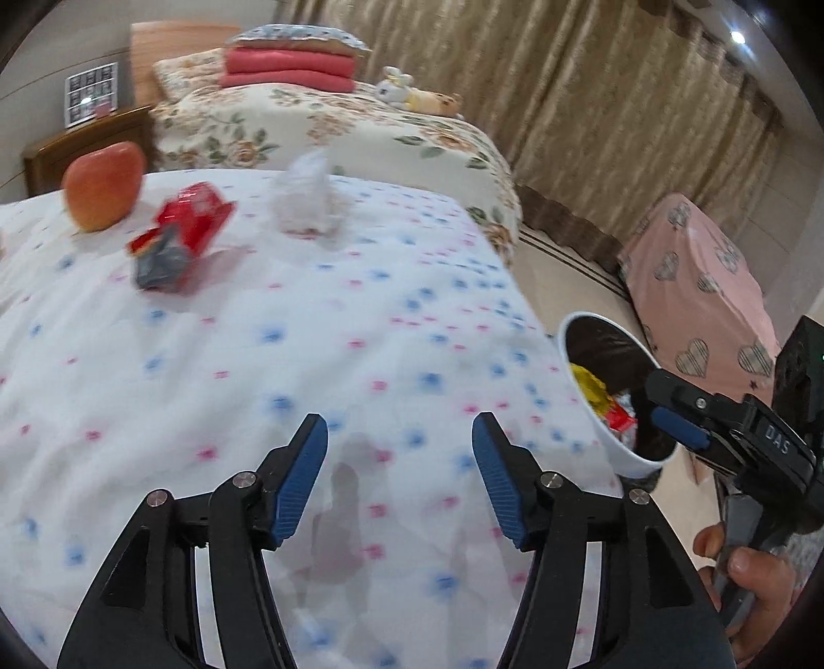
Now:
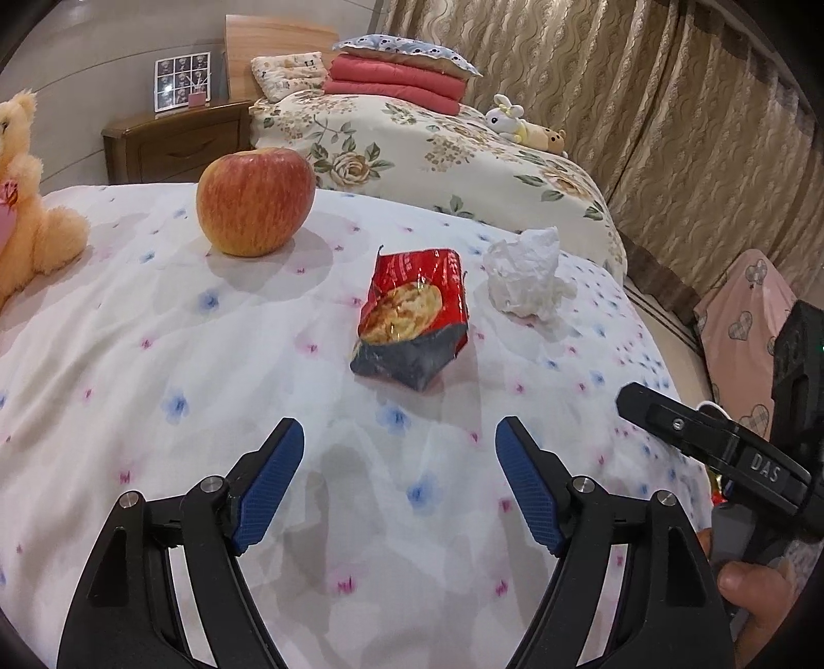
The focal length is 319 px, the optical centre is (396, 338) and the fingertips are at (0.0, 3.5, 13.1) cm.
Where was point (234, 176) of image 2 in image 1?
[82, 172]
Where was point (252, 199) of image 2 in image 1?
[92, 184]
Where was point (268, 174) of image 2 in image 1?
[101, 163]
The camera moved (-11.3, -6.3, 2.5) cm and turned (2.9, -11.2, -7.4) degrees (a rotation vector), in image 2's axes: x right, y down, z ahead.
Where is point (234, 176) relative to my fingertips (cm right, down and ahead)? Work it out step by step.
Same point in image 1: (82, 172)
Lens distortion: too large to triangulate
Depth ≈ 16.6 cm
Right of the camera ≈ -10.4 cm
Down from the camera ≈ -10.4 cm
Offset = (right, down, depth) − fingertips = (-10.4, -10.4, 16.6) − (0.0, 3.5, 13.1) = (-10.4, -13.9, 3.5) cm
Between the fingers? no
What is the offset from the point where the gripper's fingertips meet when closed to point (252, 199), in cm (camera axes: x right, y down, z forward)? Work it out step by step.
Same point in image 1: (92, 184)
Lens distortion: too large to triangulate
Depth ≈ 17.4 cm
Right of the camera ≈ -9.2 cm
Down from the camera ≈ -8.8 cm
Offset = (right, down, depth) − fingertips = (-9.2, -8.8, 17.4) − (0.0, 3.5, 13.1) = (-9.2, -12.3, 4.3) cm
Between the fingers? no
